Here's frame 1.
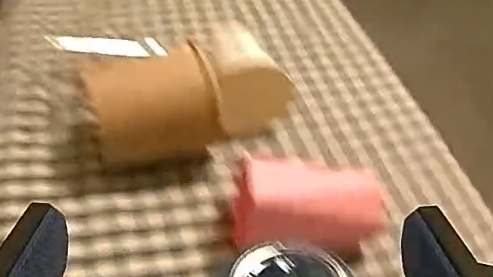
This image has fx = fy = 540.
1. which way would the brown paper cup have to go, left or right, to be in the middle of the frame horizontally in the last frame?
Right.
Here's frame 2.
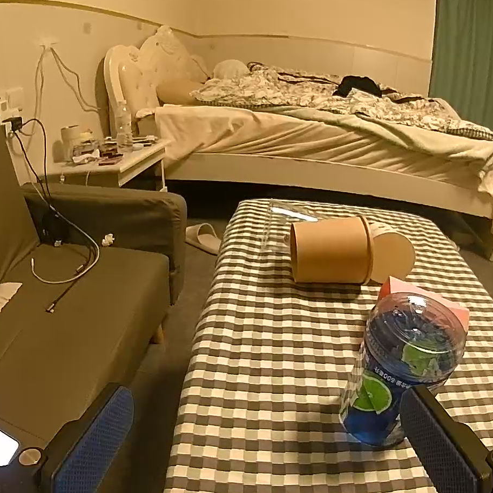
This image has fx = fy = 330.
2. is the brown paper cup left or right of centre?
Right.
